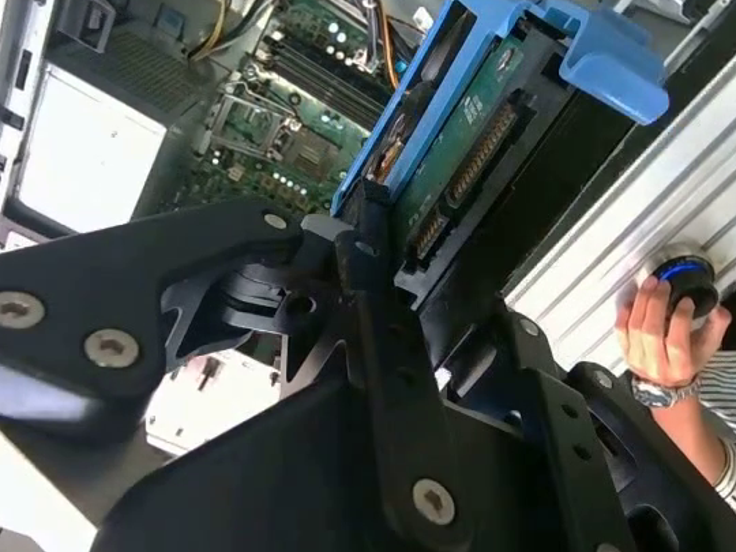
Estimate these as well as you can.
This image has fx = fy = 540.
The surface at x=615, y=239 is how far from the camera?
55.0 centimeters
Has the surface at x=581, y=431 got more than 20 centimeters of space between it and the camera? Write 1 for yes and 0 for no.
0
Compute the depth of the surface at x=334, y=105 in camera coordinates.
46.9 centimeters
From where this photo was taken, how far away is the surface at x=63, y=164?
37.3 centimeters
Which would the camera see as farther away: the surface at x=71, y=105 or the surface at x=27, y=265?
the surface at x=71, y=105
